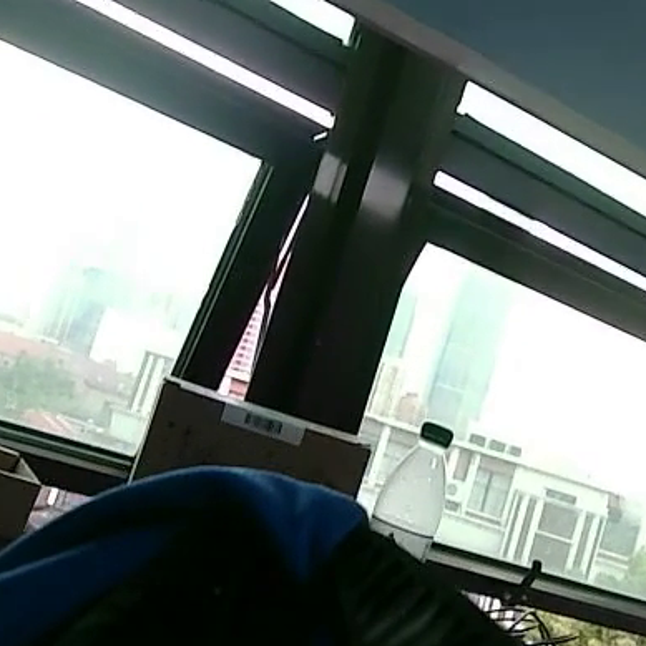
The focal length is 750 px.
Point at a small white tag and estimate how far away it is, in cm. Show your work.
Position in the image: (248, 419)
Endpoints: (223, 410), (300, 436)
Size in the image = √((300 - 223)² + (436 - 410)²) = 81 px
Real size ≈ 6.4 cm
Distance from the camera = focal length · real size / size in the image = 750 · 6.4 / 81 = 59.3 cm
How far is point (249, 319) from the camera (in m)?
0.79
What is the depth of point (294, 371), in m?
0.71
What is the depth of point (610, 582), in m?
1.05
